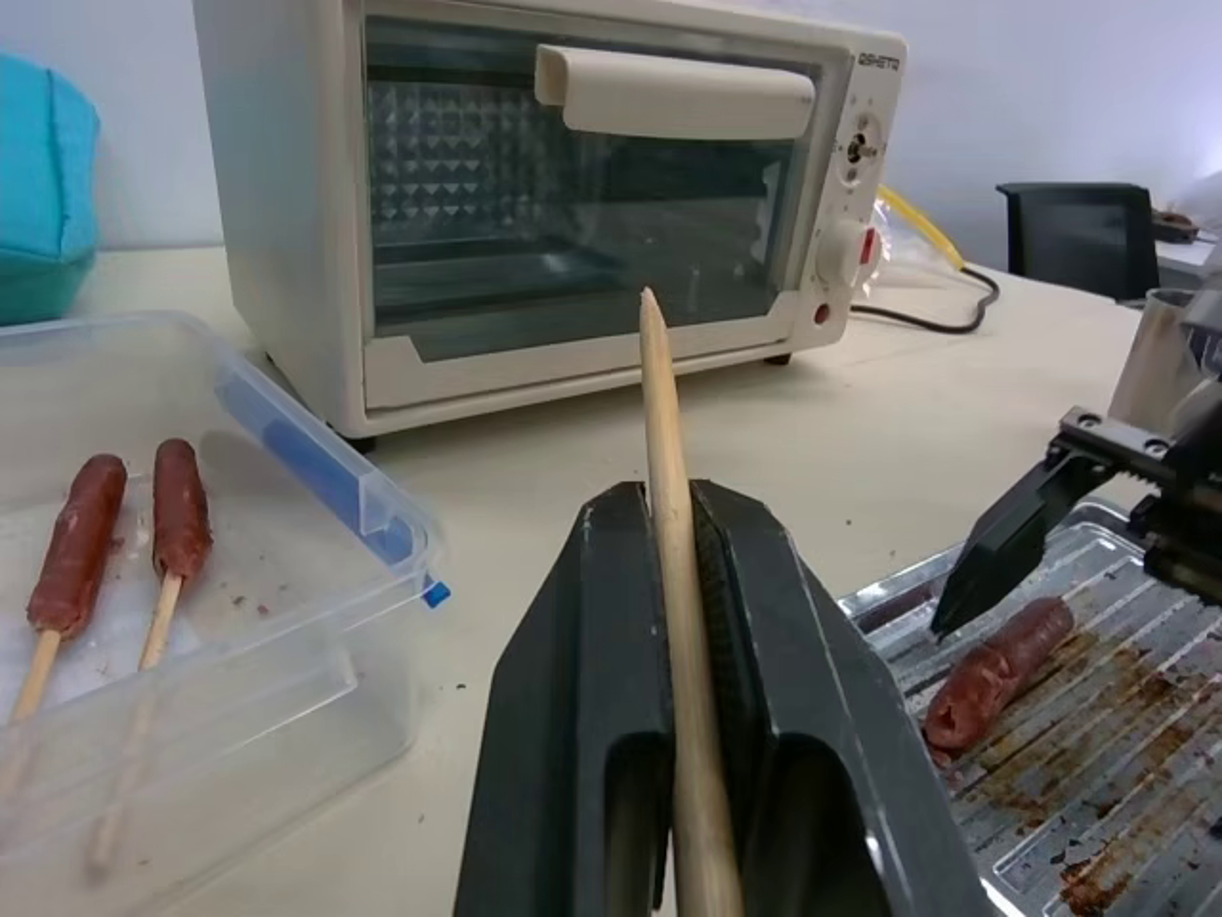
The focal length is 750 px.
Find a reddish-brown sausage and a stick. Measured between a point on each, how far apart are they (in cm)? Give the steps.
Reddish-brown sausage: pixel (180, 505), depth ≈ 26.8 cm
Stick: pixel (707, 870), depth ≈ 6.2 cm
Gap across the image ≈ 16.3 cm
Depth gap = 26.8 - 6.2 = 20.6 cm
Distance = sqrt(gap across the image^2 + depth gap^2) = sqrt(16.3^2 + 20.6^2) = 26.3 cm
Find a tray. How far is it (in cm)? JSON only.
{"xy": [1089, 801], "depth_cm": 21.4}
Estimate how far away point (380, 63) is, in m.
0.257
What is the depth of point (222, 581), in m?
0.254
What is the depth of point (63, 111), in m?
0.493
